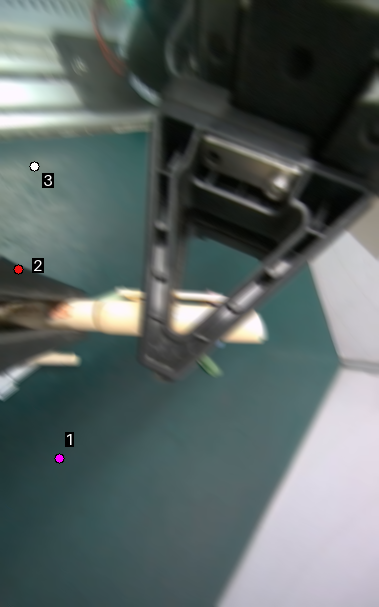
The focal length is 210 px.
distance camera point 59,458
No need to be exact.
approximately 23 cm
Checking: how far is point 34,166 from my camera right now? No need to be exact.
approximately 22 cm
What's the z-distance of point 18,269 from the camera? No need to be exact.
approximately 6 cm
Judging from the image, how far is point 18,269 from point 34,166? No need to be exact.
approximately 24 cm
